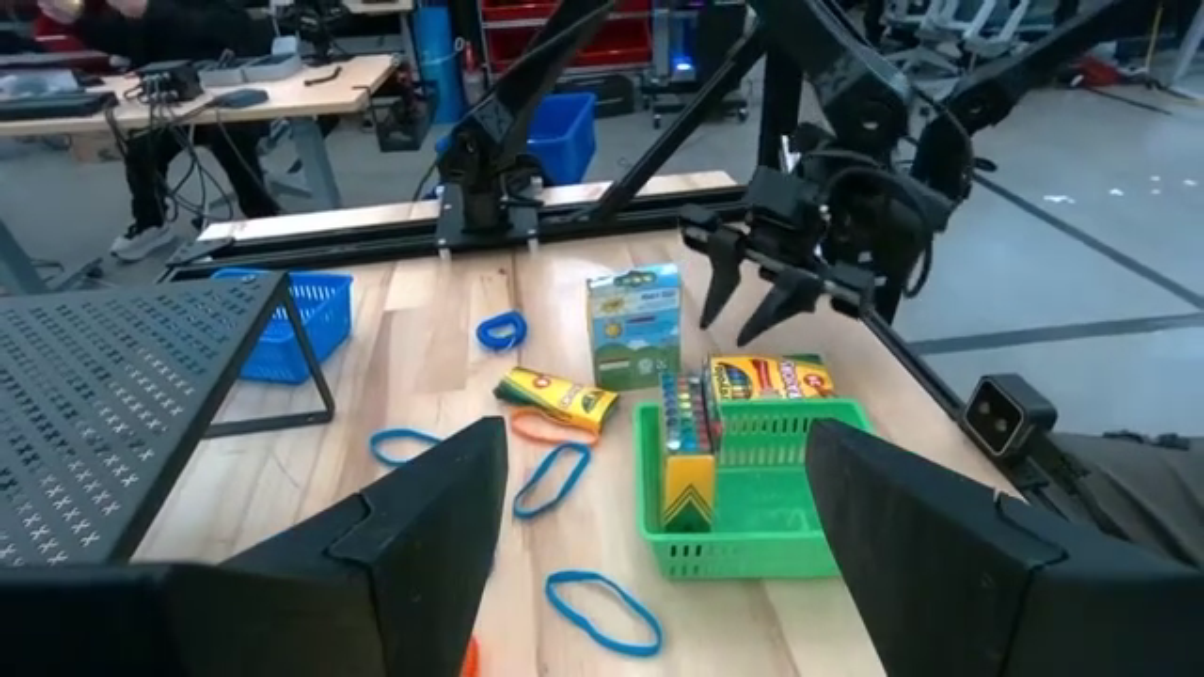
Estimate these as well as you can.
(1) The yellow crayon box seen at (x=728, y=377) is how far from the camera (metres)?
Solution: about 0.474 meters
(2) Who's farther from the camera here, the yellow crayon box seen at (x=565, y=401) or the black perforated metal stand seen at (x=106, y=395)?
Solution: the yellow crayon box
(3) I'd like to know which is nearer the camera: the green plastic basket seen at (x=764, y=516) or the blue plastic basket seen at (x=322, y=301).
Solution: the green plastic basket
